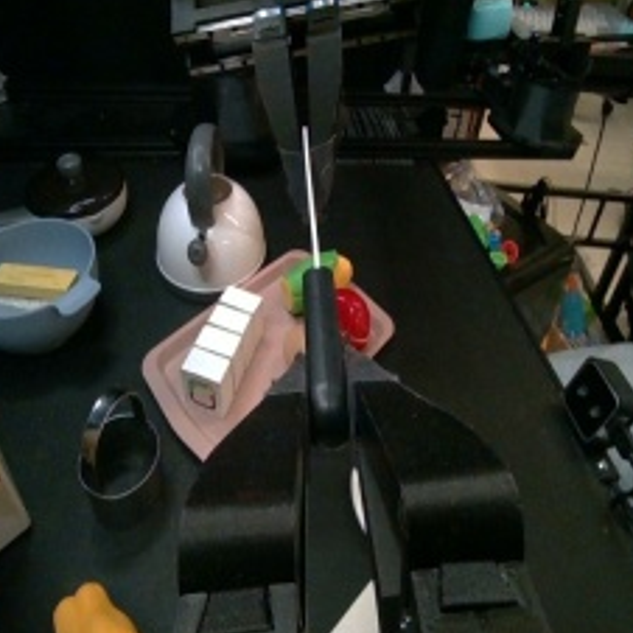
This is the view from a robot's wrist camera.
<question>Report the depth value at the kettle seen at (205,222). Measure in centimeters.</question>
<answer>around 45 cm</answer>
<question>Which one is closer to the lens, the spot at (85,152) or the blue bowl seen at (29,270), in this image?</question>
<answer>the blue bowl seen at (29,270)</answer>
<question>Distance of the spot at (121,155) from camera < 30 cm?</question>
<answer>no</answer>
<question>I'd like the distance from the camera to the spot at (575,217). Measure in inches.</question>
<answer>around 56 in</answer>
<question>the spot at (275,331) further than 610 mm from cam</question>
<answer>no</answer>
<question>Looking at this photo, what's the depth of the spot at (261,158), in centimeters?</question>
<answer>around 64 cm</answer>
